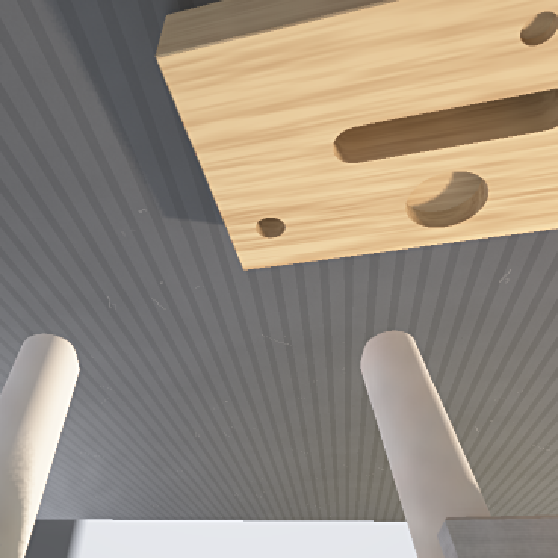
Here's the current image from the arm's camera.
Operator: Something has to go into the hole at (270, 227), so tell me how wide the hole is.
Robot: 0.011 m
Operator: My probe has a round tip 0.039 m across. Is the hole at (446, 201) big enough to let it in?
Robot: nope
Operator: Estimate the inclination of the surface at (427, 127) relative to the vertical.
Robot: 0°
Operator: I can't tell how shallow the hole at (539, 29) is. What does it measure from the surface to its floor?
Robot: 0.003 m
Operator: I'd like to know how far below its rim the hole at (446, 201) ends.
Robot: 0.008 m
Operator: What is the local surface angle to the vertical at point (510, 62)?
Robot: 90°
